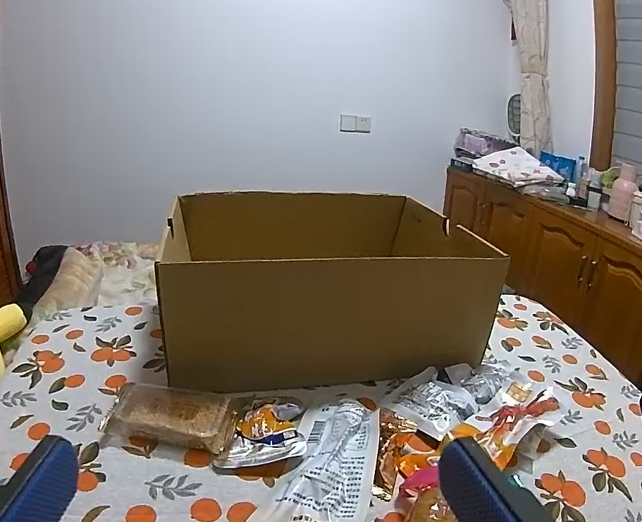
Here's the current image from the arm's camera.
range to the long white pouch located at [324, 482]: 0.25m
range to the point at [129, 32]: 1.76m
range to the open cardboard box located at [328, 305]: 0.34m
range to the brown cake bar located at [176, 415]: 0.29m
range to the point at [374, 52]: 2.12m
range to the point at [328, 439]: 0.30m
